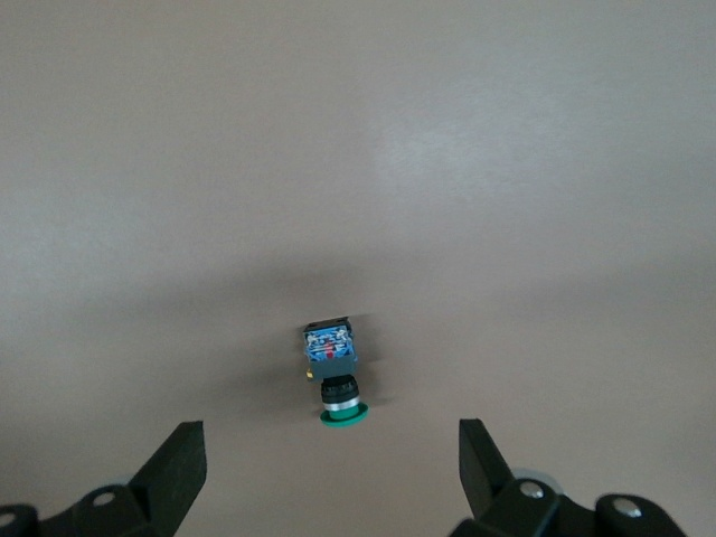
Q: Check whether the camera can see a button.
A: Yes.
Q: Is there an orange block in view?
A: No.
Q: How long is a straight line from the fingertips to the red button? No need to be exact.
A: No red button in this image.
